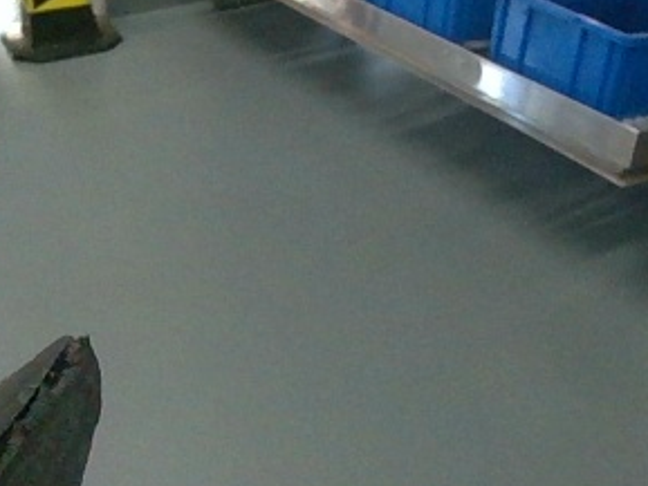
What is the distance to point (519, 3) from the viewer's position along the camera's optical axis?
68.26 inches

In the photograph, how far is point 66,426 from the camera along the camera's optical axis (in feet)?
0.31

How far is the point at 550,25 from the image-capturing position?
1670mm

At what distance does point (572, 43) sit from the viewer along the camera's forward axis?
5.337ft

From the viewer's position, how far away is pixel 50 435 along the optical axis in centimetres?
8.9

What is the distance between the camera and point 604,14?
1976 mm

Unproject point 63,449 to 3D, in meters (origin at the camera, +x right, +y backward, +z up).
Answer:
(-0.026, -0.093, -0.020)

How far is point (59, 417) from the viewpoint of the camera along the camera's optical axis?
0.09 metres

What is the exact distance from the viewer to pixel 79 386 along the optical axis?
0.317ft

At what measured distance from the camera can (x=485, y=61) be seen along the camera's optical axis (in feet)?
5.89
